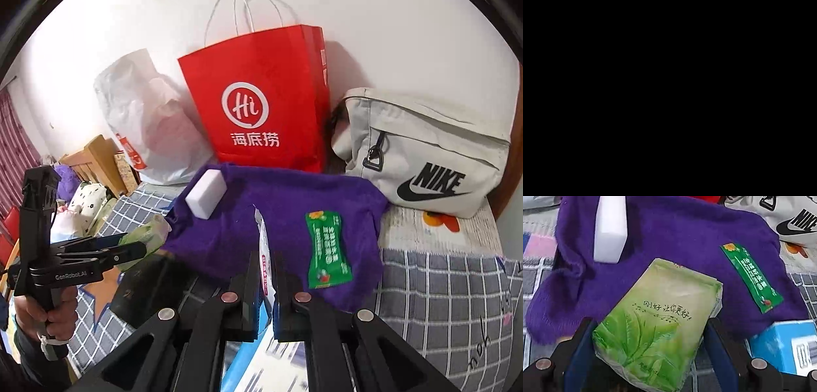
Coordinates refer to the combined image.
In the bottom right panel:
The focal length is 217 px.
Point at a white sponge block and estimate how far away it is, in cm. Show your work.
Position in the image: (610, 225)
Edge pixels: (595, 224), (627, 226)
Size in the image = √((627 - 595)² + (226 - 224)²) = 32 px
True size ≈ 3.4 cm
Distance from the camera = focal length × true size / size in the image = 217 × 3.4 / 32 = 23.1 cm
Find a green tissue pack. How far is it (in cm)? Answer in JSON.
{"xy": [659, 326], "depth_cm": 10.8}
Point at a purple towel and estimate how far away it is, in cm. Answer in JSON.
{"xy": [682, 229], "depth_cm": 32.9}
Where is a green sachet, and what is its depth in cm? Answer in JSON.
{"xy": [751, 282], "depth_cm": 30.1}
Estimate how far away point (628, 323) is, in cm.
10.9
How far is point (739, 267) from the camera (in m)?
0.314
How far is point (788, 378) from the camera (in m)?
0.066
